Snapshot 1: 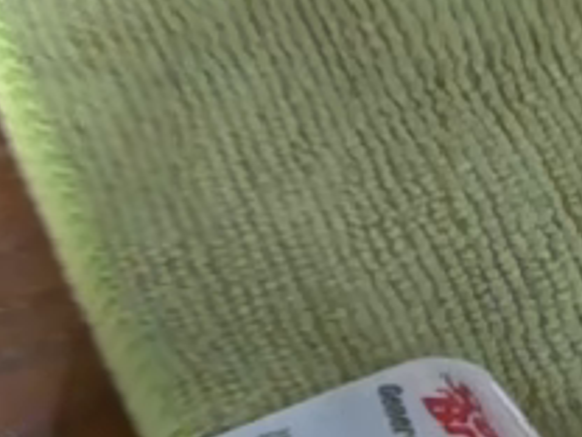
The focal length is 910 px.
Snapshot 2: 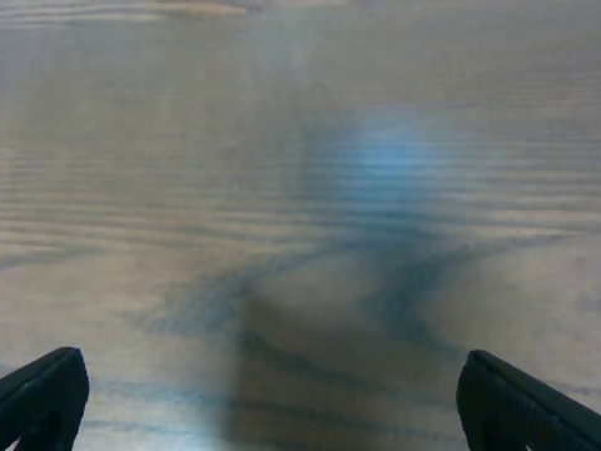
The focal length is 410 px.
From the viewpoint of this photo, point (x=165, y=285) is 205 millimeters away.
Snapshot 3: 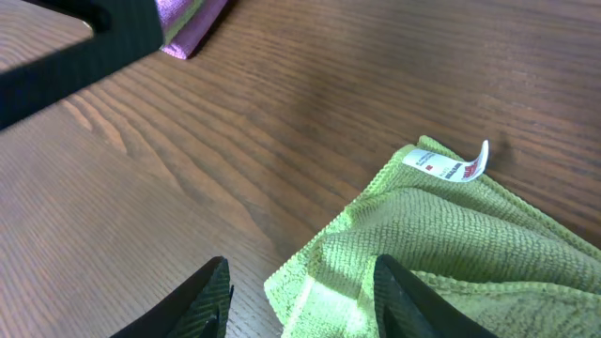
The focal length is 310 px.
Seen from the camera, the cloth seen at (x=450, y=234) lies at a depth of 112 millimeters.
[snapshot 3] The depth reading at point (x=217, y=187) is 208 millimeters.
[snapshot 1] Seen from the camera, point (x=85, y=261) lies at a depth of 103 millimeters.
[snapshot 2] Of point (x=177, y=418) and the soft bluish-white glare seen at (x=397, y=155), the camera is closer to point (x=177, y=418).
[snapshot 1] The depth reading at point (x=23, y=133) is 104 millimeters.
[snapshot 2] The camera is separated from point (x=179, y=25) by 282 millimeters.
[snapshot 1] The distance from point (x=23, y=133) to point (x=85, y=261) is 16 millimeters.
